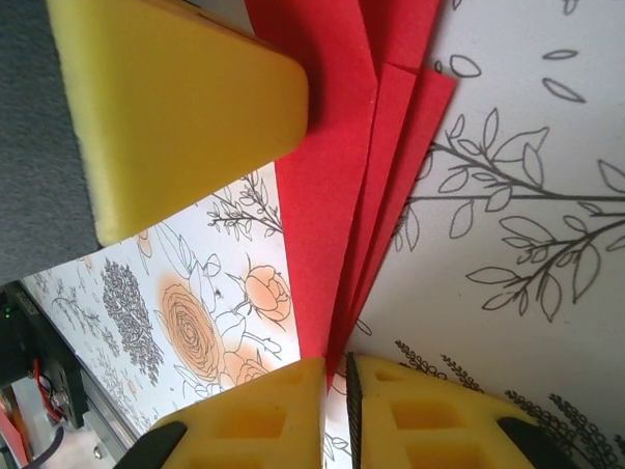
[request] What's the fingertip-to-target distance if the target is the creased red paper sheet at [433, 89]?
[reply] 65 millimeters
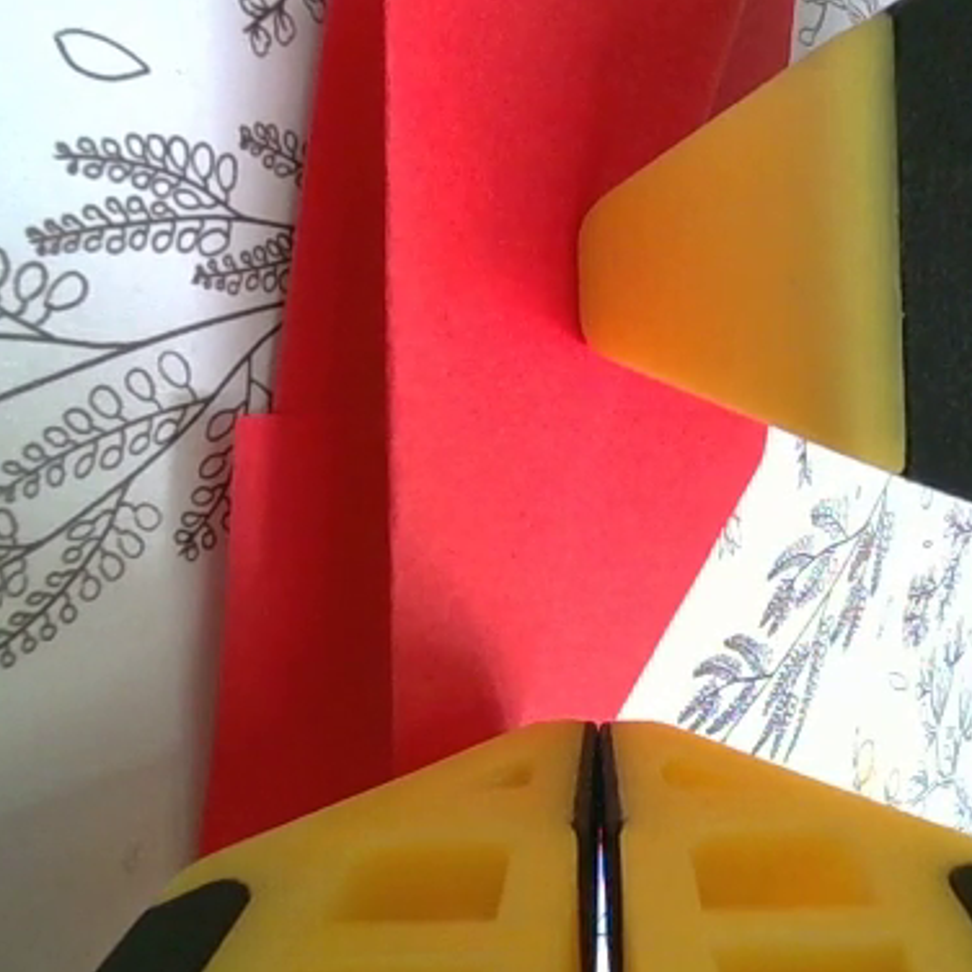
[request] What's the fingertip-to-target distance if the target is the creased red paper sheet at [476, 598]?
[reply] 22 millimeters
